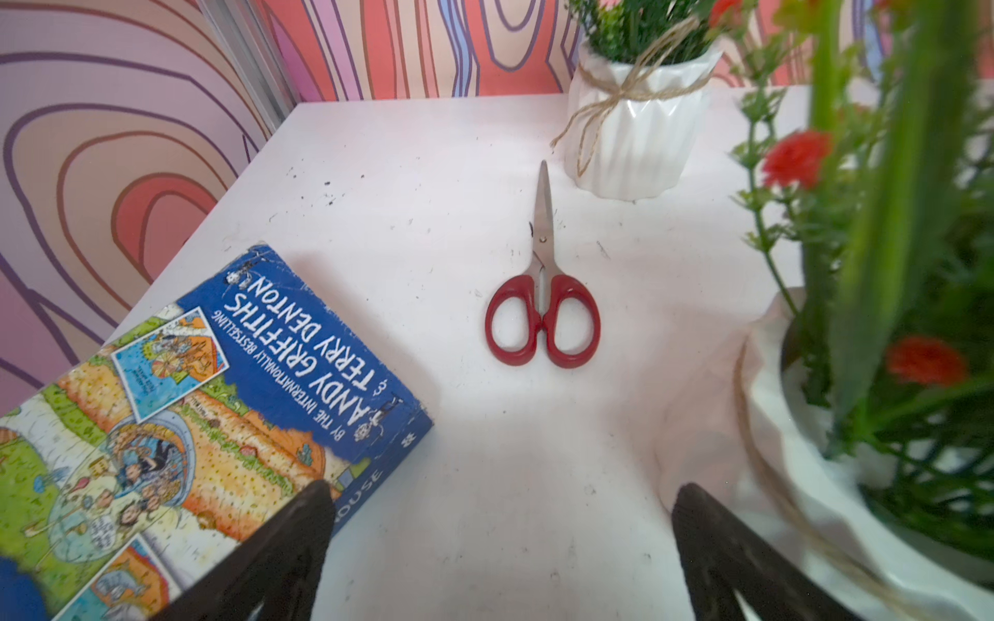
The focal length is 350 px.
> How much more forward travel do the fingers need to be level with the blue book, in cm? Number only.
5.7
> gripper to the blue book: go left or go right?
left
